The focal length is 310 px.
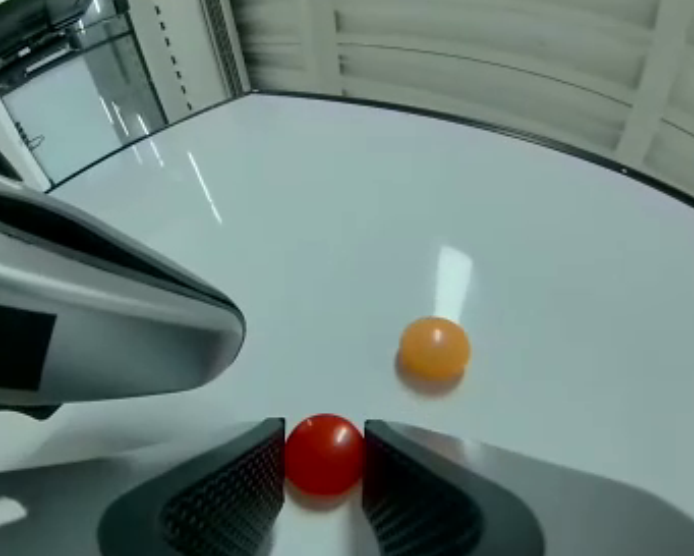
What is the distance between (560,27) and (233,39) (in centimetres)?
233.0

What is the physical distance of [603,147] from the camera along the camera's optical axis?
42.41 inches

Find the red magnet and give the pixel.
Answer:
[324, 457]

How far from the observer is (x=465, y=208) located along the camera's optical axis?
21.1cm

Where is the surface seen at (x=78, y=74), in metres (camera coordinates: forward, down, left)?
(2.408, -2.351, 3.049)

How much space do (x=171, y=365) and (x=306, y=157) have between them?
27.0 cm

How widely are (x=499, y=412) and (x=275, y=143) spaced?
1.110ft

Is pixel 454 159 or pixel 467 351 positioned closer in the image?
pixel 467 351

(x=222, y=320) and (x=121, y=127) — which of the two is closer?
(x=222, y=320)

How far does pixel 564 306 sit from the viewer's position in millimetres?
144

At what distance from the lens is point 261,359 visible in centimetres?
14.4

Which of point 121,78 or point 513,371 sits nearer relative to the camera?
point 513,371

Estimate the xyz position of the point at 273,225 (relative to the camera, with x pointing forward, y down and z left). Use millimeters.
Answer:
(220, -39, 54)

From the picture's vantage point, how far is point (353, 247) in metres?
0.19

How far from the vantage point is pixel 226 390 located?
134 mm

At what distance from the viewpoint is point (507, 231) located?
19.0 centimetres

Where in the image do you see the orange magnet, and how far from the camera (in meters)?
(434,351), 0.121 meters

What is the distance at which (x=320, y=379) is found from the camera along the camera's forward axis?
0.437 ft

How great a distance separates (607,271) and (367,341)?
150mm
